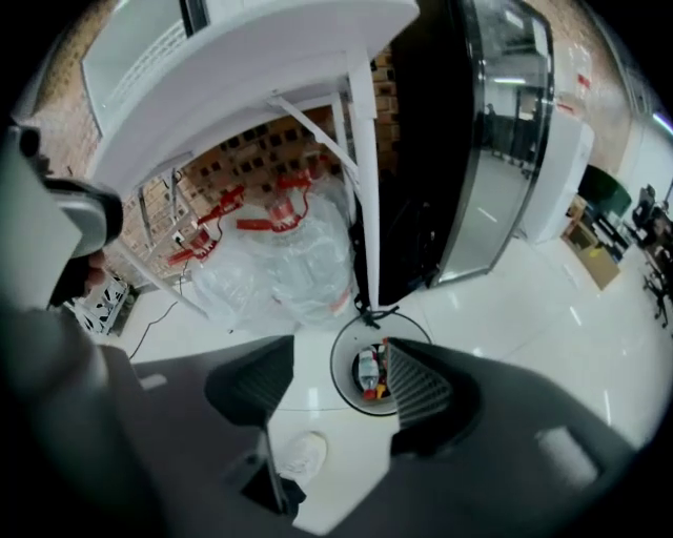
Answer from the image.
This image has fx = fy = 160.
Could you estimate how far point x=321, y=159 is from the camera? About 21.4 in from the camera.
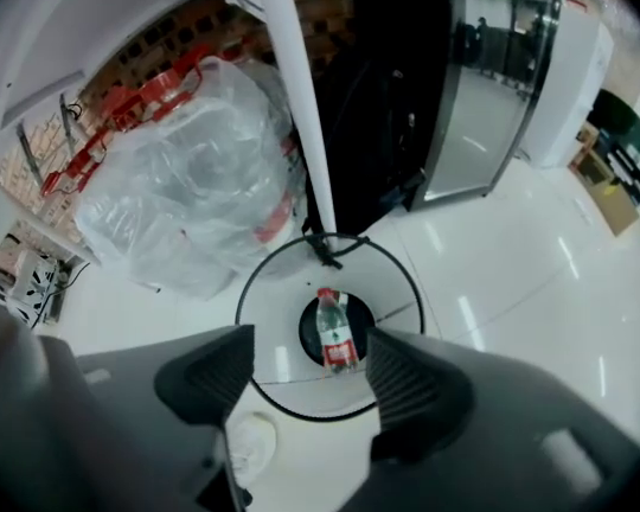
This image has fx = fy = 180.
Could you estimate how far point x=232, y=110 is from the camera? About 6.2 in from the camera.
